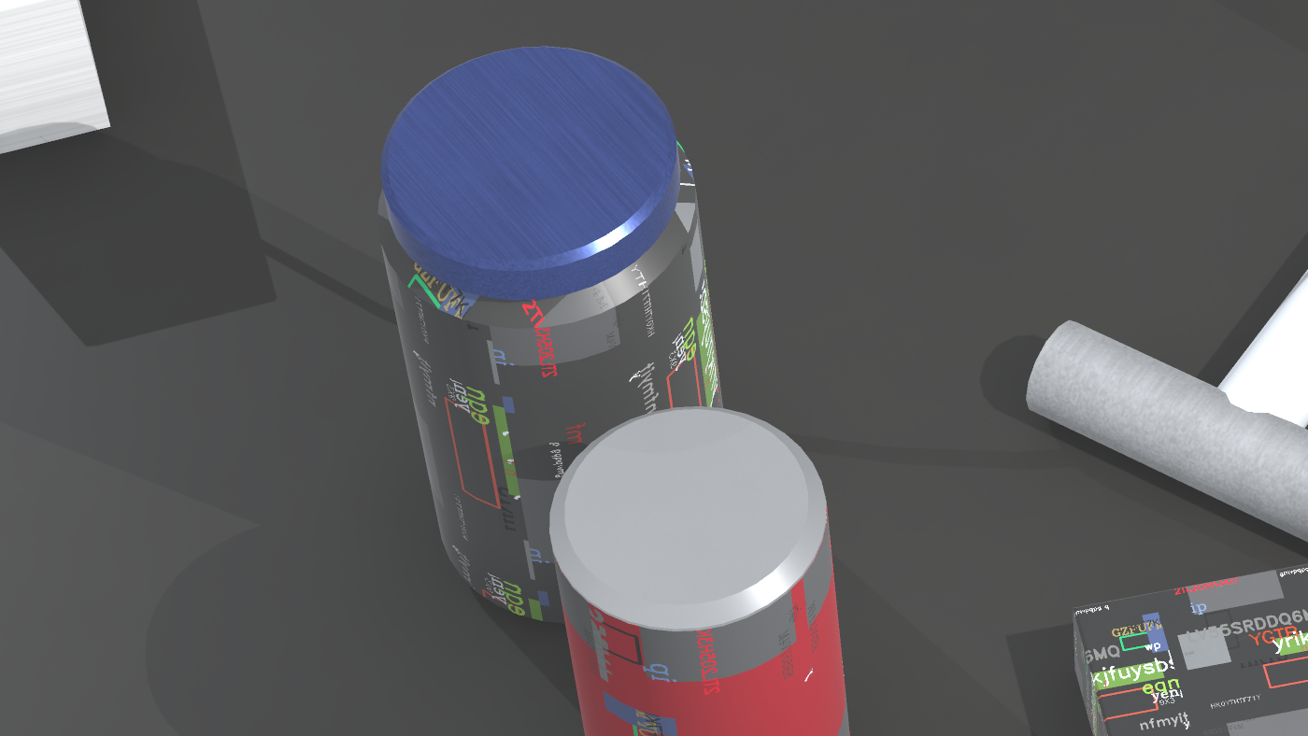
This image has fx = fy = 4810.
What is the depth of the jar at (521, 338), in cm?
121.0
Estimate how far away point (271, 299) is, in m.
1.35
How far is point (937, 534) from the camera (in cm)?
127.8
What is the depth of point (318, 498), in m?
1.30
